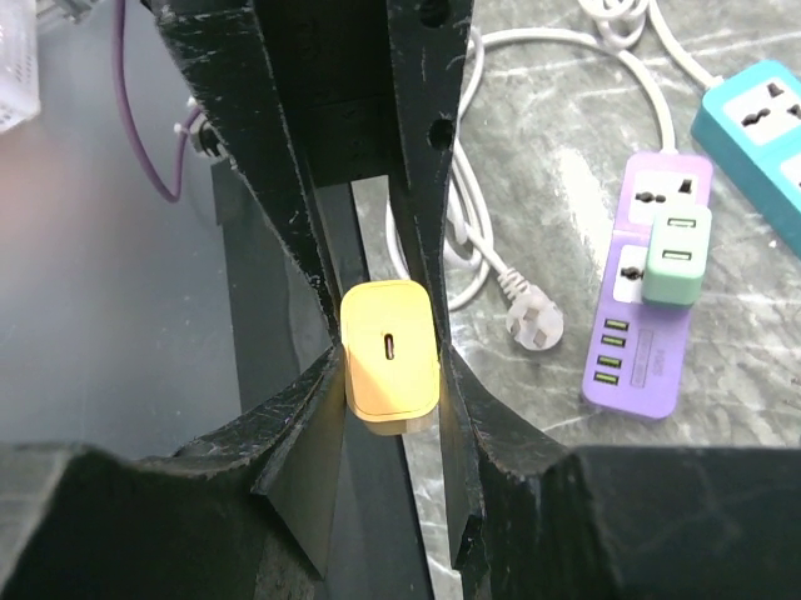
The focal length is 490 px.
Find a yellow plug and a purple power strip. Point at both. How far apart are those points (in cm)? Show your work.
Yellow plug: pixel (388, 318), depth ≈ 14.8 cm
Purple power strip: pixel (632, 371), depth ≈ 27.0 cm
Offset in the image plane ≈ 13.4 cm
Depth offset = 27.0 − 14.8 = 12.2 cm
Straight-line distance = √(offset in the image plane² + depth offset²) = √(13.4² + 12.2²) = 18.1 cm
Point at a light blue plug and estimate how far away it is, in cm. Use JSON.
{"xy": [746, 125], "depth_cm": 28.8}
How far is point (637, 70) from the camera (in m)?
0.344
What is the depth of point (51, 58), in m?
0.597
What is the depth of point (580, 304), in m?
0.319
